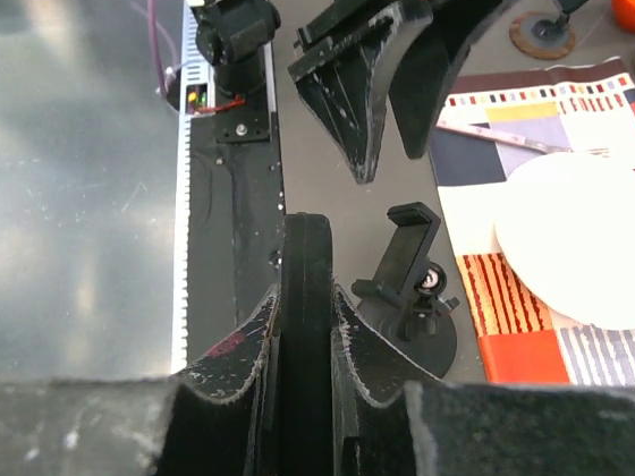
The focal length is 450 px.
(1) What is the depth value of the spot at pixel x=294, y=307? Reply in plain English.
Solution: The image puts the spot at pixel x=294, y=307 at a depth of 105 mm.
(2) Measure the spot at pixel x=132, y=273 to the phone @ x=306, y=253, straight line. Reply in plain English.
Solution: From the spot at pixel x=132, y=273 to the phone @ x=306, y=253 it is 441 mm.
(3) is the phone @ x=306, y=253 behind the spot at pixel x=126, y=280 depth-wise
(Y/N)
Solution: N
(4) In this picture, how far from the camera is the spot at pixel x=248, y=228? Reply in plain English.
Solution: Along the camera's viewing axis, the spot at pixel x=248, y=228 is 523 mm out.
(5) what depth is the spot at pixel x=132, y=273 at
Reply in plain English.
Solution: The spot at pixel x=132, y=273 sits 500 mm from the camera.
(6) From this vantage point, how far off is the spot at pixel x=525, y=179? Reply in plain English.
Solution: The estimated depth of the spot at pixel x=525, y=179 from the camera is 506 mm.
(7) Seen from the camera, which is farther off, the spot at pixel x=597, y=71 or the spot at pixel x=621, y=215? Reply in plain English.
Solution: Between the spot at pixel x=597, y=71 and the spot at pixel x=621, y=215, the one lying at greater depth is the spot at pixel x=597, y=71.
